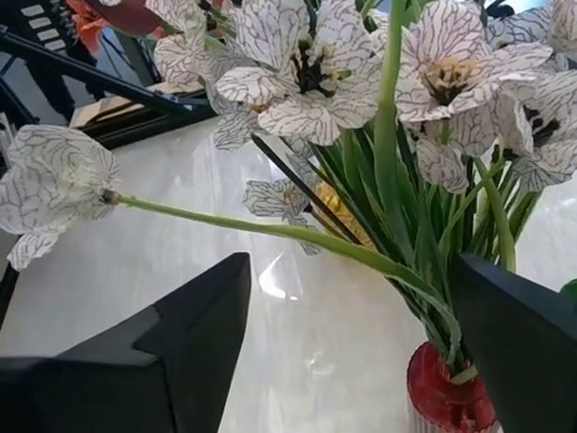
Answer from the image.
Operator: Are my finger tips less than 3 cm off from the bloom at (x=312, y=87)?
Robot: Nope.
